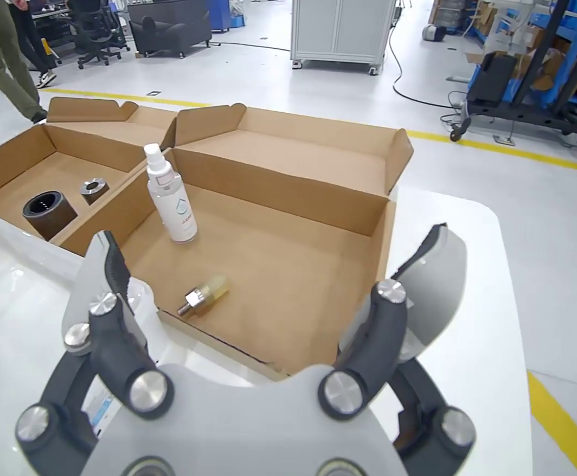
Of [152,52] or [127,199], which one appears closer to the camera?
[127,199]

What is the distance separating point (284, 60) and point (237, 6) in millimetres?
2056

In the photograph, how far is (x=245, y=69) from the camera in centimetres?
262.0

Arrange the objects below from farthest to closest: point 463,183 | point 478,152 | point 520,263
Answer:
point 478,152
point 463,183
point 520,263

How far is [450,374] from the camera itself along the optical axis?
10.30 inches

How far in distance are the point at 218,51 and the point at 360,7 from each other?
1.912m

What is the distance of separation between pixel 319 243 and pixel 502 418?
24.0cm

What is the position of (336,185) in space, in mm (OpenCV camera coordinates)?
(58, -65, 327)

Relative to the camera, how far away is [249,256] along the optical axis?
0.333 metres

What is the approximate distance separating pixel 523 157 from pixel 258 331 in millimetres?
2227

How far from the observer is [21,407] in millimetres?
215

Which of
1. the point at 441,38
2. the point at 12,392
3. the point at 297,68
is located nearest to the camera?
the point at 12,392

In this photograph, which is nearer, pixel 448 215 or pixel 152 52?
pixel 448 215

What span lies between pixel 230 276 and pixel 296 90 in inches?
93.86

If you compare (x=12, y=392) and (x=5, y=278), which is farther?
(x=5, y=278)

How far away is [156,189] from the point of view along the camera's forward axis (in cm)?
26.9

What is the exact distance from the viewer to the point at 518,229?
1.308 metres

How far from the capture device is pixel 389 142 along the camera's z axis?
483 millimetres

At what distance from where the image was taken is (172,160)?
0.375 m

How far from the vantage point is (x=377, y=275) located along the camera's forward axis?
25.1 cm

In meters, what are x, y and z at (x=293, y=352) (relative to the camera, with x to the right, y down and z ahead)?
(0.003, 0.113, 0.265)

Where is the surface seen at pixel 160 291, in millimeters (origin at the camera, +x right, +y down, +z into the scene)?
(-153, 65, 296)

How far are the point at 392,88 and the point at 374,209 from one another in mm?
2555
